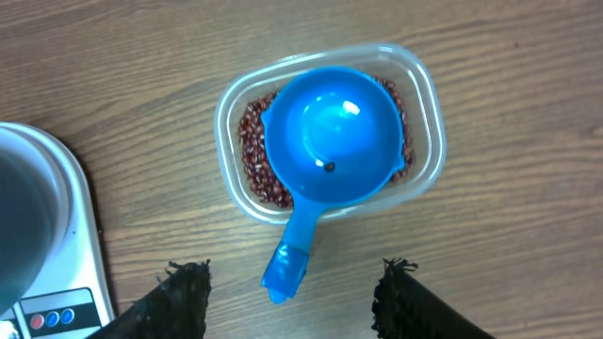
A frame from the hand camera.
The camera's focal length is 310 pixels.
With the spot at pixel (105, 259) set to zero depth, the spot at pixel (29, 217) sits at -7 centimeters.
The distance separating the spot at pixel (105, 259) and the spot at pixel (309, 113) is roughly 24 centimeters.
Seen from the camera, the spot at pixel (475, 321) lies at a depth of 29 centimeters.
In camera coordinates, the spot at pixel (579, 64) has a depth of 28 centimeters.
